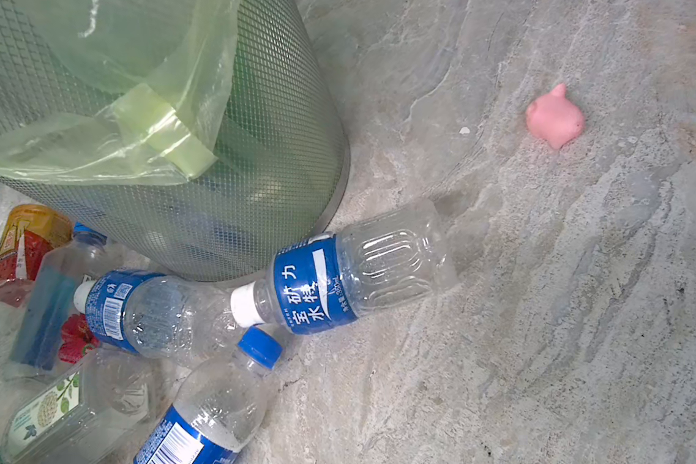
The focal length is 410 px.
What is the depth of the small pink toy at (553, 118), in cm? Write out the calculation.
Actual span ≈ 3.9 cm
Edge pixels: (539, 96), (569, 141)
Apparent span = √((569 − 539)² + (141 − 96)²) = 54 px
Depth = focal length × actual span / apparent span = 410 × 3.9 / 54 = 29.6 cm
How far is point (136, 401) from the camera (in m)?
0.33
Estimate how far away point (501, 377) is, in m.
0.27
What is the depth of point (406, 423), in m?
0.28
